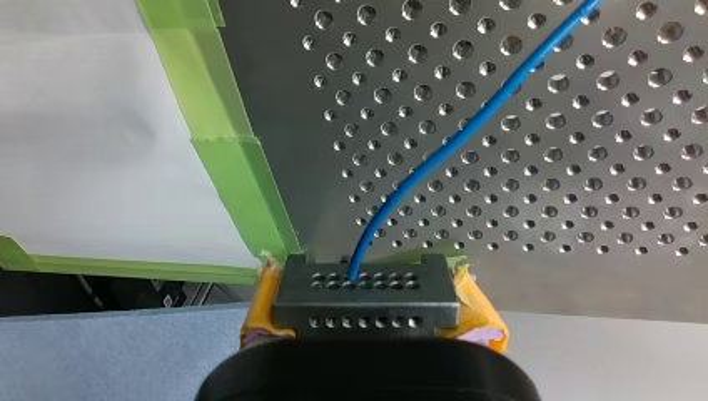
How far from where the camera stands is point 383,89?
0.817 feet

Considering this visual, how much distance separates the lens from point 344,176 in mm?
296

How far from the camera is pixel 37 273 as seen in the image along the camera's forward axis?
69.0 centimetres

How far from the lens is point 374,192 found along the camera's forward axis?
299 mm

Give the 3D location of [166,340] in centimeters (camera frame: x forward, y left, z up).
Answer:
(42.9, 16.2, -10.6)

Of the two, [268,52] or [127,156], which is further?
[127,156]

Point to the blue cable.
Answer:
(470, 129)

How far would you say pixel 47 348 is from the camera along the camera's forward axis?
17.57 inches

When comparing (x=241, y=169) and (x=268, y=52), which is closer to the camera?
(x=268, y=52)

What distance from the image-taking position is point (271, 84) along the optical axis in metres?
0.260

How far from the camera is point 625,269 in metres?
0.301

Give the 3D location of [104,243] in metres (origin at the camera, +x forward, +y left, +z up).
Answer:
(0.417, 0.208, -0.024)

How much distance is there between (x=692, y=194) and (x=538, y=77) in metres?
0.104

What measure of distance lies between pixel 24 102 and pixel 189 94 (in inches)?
4.95

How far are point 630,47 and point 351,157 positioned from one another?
0.143 meters

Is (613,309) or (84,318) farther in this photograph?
(84,318)

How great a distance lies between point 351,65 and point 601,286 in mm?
208

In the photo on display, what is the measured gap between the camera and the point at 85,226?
40.5 centimetres
